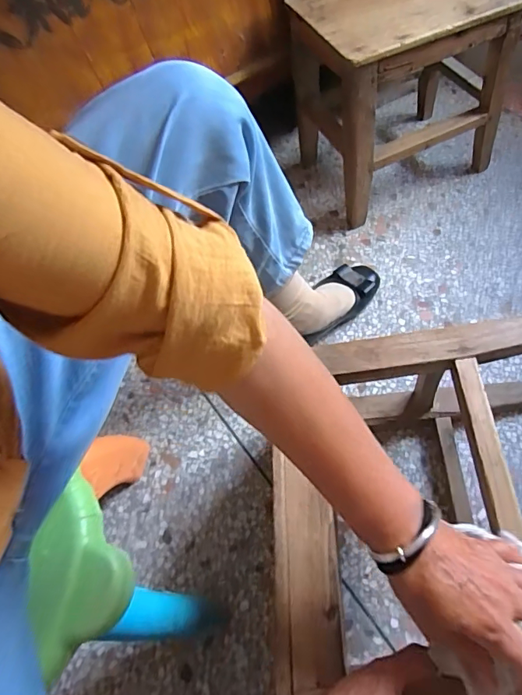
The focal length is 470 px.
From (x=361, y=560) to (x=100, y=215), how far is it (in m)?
0.53

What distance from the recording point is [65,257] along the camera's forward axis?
22.9 cm

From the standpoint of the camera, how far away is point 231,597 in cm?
63.8

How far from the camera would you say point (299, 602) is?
42.9 centimetres

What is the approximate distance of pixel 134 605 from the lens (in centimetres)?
52.5

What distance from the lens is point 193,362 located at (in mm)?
293

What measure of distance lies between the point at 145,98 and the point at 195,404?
1.497 ft

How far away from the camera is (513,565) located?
1.221 ft

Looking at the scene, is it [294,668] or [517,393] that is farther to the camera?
[517,393]

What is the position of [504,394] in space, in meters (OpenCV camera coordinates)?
(0.344, 0.059, 0.639)

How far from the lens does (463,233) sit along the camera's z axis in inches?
31.24

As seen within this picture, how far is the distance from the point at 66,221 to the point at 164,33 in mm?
552

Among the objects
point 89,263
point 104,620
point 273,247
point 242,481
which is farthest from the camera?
point 242,481

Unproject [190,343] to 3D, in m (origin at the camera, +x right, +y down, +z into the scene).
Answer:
(-0.035, -0.008, 0.281)

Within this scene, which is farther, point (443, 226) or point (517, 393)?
point (443, 226)

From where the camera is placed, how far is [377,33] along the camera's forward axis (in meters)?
0.56

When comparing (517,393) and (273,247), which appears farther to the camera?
(517,393)

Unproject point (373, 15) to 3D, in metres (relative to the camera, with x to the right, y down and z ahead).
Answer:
(0.161, -0.485, 0.584)

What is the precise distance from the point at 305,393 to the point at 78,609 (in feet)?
0.86

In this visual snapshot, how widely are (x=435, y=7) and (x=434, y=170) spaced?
34.9 cm

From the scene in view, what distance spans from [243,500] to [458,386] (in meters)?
0.33

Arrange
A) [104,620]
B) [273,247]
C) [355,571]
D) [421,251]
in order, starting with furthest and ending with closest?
[421,251], [355,571], [273,247], [104,620]

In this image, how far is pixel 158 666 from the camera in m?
0.63
